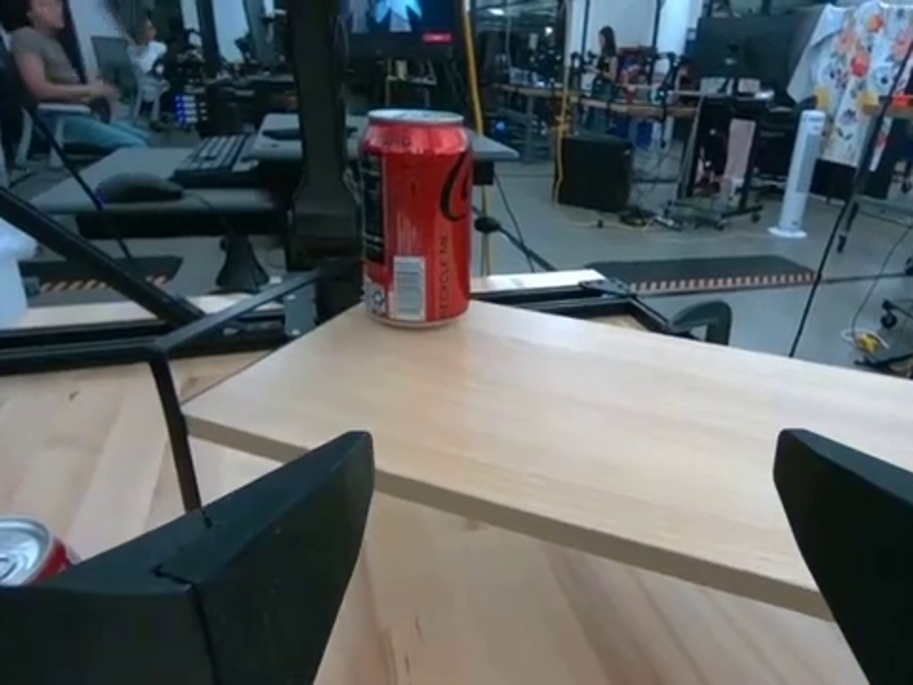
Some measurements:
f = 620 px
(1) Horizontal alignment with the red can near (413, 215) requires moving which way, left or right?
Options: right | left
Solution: left
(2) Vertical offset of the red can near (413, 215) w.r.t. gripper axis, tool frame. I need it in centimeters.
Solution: up by 0.2 centimetres
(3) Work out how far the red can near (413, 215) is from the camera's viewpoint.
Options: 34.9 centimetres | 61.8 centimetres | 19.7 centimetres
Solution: 34.9 centimetres
